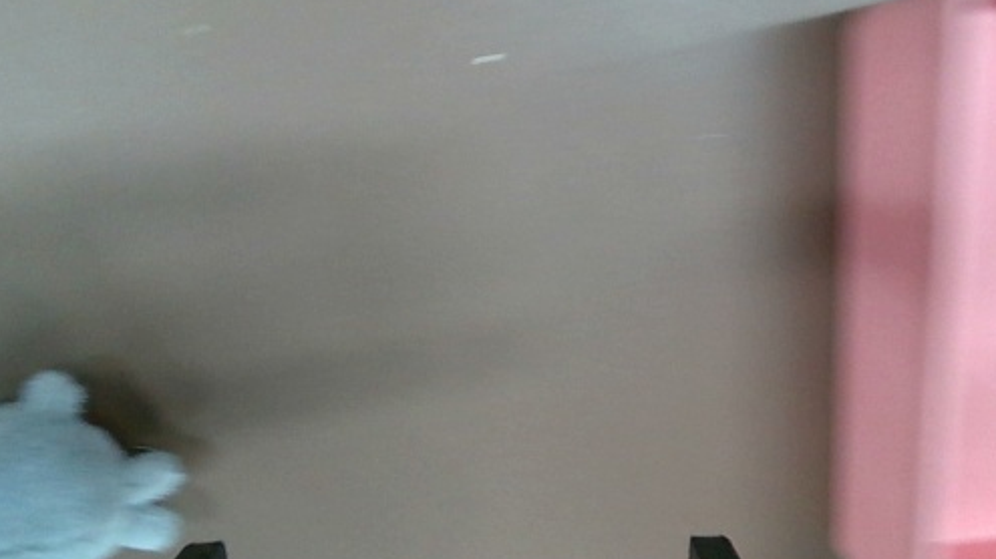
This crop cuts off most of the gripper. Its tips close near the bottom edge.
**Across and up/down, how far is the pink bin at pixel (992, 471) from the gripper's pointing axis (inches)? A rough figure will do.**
right 11 inches; down 3 inches

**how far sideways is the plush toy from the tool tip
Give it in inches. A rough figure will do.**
left 8 inches

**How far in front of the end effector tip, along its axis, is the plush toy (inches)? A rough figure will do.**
7 inches

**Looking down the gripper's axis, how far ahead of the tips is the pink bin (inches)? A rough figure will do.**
10 inches

